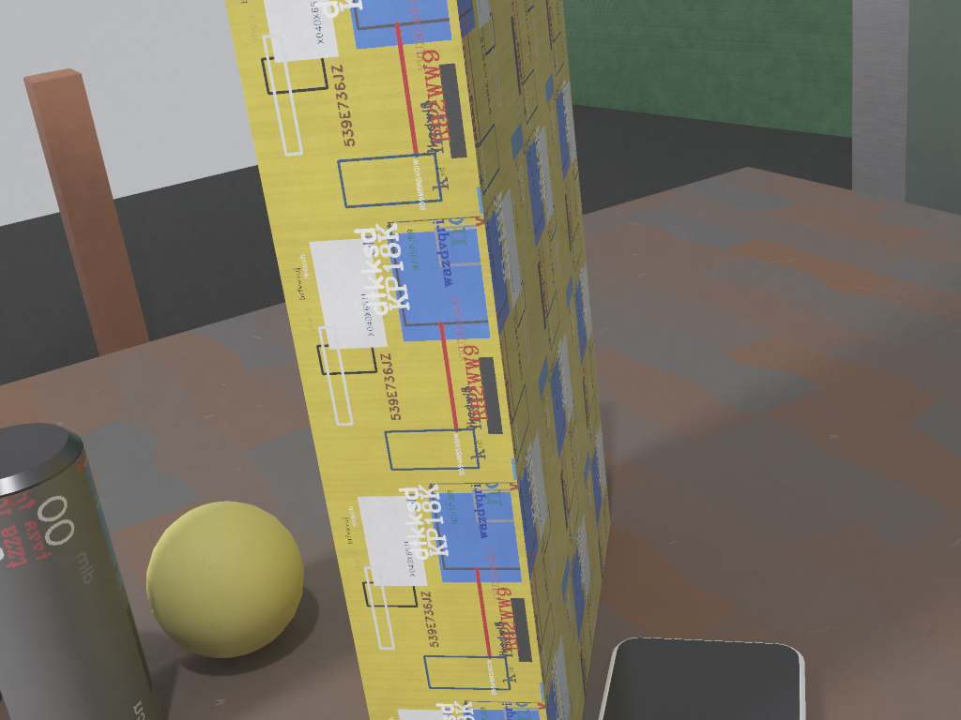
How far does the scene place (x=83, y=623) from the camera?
0.421m

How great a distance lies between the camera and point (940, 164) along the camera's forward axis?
201.8cm

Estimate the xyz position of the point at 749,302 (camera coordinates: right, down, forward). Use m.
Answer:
(0.187, -0.040, 0.812)

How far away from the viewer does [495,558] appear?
34.7cm

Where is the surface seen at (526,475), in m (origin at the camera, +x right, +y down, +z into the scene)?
(0.014, 0.035, 0.351)

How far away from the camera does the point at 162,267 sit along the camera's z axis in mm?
3777

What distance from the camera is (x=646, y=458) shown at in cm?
62.8

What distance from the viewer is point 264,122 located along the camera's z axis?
304 mm

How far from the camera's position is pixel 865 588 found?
1.644ft

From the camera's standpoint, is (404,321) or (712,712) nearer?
(404,321)

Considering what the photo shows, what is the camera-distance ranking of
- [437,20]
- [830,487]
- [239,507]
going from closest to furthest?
[437,20] → [239,507] → [830,487]

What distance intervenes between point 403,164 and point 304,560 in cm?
32.0

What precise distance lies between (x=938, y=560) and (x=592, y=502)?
0.507 feet

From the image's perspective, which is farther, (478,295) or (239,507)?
(239,507)

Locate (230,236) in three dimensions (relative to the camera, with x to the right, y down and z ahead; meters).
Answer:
(-0.857, -0.423, 4.013)

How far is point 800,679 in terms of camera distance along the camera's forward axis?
17.39 inches

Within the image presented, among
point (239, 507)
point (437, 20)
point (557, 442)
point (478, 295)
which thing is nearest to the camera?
point (437, 20)

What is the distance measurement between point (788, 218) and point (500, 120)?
0.685 m

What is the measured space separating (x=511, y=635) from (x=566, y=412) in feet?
0.345

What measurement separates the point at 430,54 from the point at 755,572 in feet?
1.044

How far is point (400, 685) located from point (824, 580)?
8.73 inches

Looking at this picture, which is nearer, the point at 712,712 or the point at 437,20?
the point at 437,20

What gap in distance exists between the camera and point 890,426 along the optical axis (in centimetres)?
62.8
